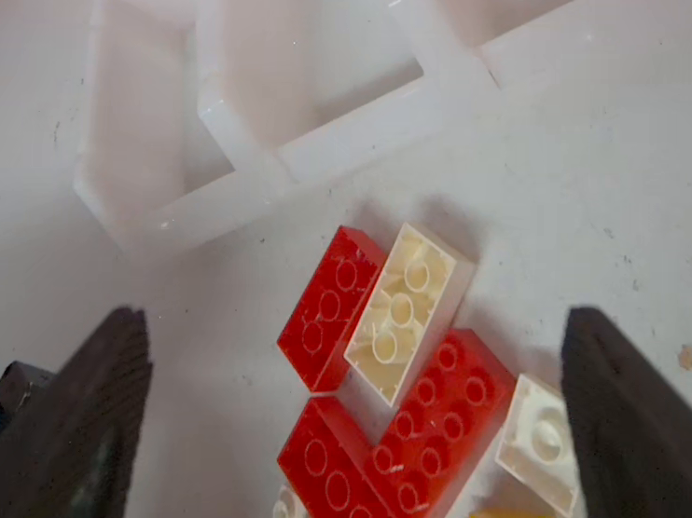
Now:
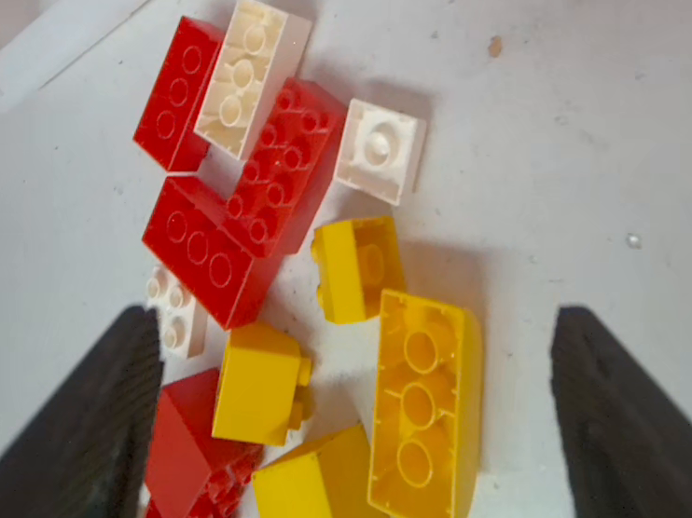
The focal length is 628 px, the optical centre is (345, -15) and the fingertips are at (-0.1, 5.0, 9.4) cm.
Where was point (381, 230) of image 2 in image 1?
out of view
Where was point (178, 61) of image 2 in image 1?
[331, 272]
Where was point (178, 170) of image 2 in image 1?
[321, 391]
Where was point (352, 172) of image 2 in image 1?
[515, 457]
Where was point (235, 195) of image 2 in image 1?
[383, 444]
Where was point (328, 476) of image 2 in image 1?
out of view
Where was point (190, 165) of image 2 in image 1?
[332, 385]
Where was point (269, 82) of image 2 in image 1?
[430, 327]
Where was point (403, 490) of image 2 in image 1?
out of view
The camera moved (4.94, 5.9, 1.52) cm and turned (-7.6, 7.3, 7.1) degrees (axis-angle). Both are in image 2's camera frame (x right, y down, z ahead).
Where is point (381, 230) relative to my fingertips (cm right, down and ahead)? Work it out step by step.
In image 1: out of view, so can't triangulate
Depth ≈ 24.5 cm
Right of the camera ≈ 1.4 cm
Down from the camera ≈ 9.0 cm
Offset = (right, down, depth) − fingertips = (1.4, 9.0, 24.5) − (-0.1, 5.0, 9.4) = (1.5, 4.0, 15.1) cm
Between the fingers? no
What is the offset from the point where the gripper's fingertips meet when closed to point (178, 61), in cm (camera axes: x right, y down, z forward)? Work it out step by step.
In image 1: (331, 272)
Lens distortion: small, but non-square pixels can throw off triangulation
Depth ≈ 31.0 cm
Right of the camera ≈ -8.2 cm
Down from the camera ≈ 3.5 cm
Offset = (right, down, depth) − fingertips = (-8.2, 3.5, 31.0) − (-0.1, 5.0, 9.4) = (-8.1, -1.5, 21.6) cm
Between the fingers? no
